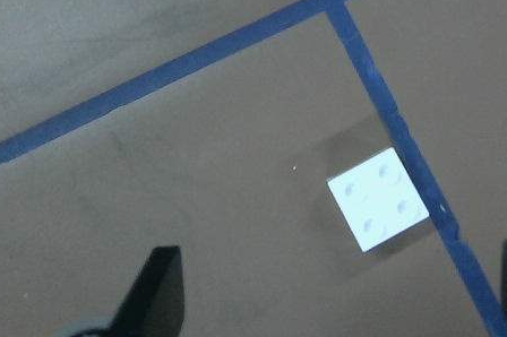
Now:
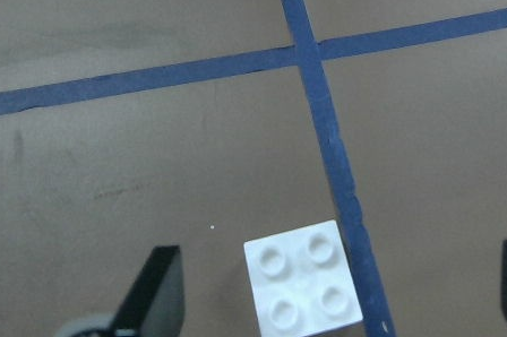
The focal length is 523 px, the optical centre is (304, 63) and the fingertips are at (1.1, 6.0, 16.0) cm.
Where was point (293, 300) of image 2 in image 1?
[376, 217]
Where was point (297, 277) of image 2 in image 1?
[375, 200]
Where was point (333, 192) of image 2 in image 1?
[382, 118]
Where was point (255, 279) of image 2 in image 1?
[344, 209]
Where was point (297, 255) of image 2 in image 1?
[371, 183]
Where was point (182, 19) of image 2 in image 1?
out of view
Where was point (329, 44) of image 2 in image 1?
out of view
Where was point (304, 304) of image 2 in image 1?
[385, 218]
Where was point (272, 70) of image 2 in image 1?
[303, 22]
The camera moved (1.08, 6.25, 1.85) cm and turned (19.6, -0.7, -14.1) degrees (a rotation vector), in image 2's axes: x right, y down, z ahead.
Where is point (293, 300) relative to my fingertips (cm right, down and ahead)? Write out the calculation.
Same point in image 1: (376, 217)
Lens distortion: small
Corrected for the turn = (376, 217) rotated by (-19.6, 0.7, 14.1) degrees = (325, 459)
Disparity in y = 459 - 300 = 159 px
Pixels from centre = 459 - 63 = 396 px
Depth = (focal length * move down - pixels from centre * move ahead) / disparity = (523 * 6.25 - 396 * 1.85) / 159 = (3268.75 - 732.6) / 159 = 2536.15 / 159 = 16.0 cm
Right of the camera = (x - centre x) * depth / focal length = (293 - 304) * 16.0 / 523 = -0.3 cm
Down from the camera = (y - centre y) * depth / focal length = (300 - 63) * 16.0 / 523 = 7.3 cm
From the fingertips = (right, down, depth) - fingertips = (-0.3, 7.3, 16.0) - (1.1, 6.0, 16.0) = (-1.4, 1.3, 0.0) cm
Between the fingers? maybe
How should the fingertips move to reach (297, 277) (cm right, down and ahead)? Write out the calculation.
Same point in image 1: (375, 200)
Lens distortion: small
Corrected for the turn = (375, 200) rotated by (-19.6, 0.7, 14.1) degrees = (328, 436)
Disparity in y = 436 - 277 = 159 px
Pixels from centre = 436 - 63 = 373 px
Depth = (focal length * move down - pixels from centre * move ahead) / disparity = (523 * 6.25 - 373 * 1.85) / 159 = (3268.75 - 690.05) / 159 = 2578.7 / 159 = 16.2 cm
Right of the camera = (x - centre x) * depth / focal length = (297 - 304) * 16.2 / 523 = -0.2 cm
Down from the camera = (y - centre y) * depth / focal length = (277 - 63) * 16.2 / 523 = 6.6 cm
From the fingertips = (right, down, depth) - fingertips = (-0.2, 6.6, 16.2) - (1.1, 6.0, 16.0) = (-1.3, 0.6, 0.2) cm
Between the fingers? yes
